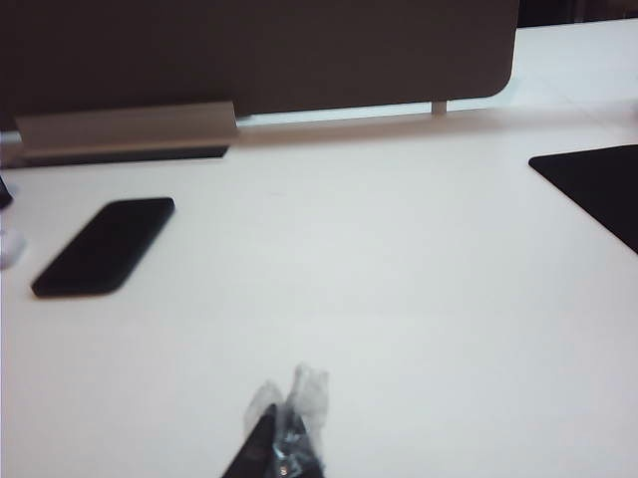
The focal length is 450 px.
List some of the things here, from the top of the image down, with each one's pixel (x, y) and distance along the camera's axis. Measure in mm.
1. dark desk divider panel: [260, 56]; 683 mm
2. black mouse pad: [604, 182]; 473 mm
3. white round object: [12, 243]; 478 mm
4. black smartphone: [108, 249]; 433 mm

